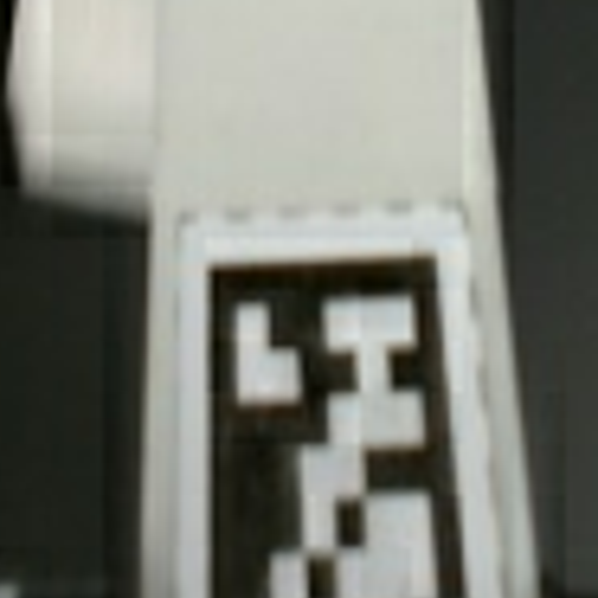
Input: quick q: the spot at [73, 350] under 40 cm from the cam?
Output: Yes.
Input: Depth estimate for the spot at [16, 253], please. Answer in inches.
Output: Approx. 8.6 in.
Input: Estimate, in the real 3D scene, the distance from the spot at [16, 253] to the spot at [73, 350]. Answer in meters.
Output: Approx. 0.017 m.
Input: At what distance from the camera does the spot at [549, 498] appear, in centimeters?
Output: Approx. 22.8 cm.
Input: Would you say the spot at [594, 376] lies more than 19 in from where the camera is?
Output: No.
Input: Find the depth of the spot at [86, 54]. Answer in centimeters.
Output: Approx. 19.8 cm.
